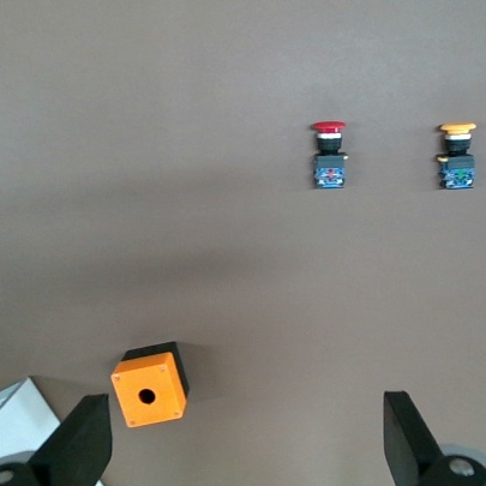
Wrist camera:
Could you tell me the width of the orange cube box at <150, 387>? Measure in millimeters.
84 millimetres.
What's the distance from my viewpoint to the orange cube box at <150, 387>? Measure in millimeters.
574 millimetres.
Estimate how far the orange cube box at <150, 387> lies from the yellow-capped button at <459, 155> in the physical scene. Measure in millimeters.
468 millimetres.
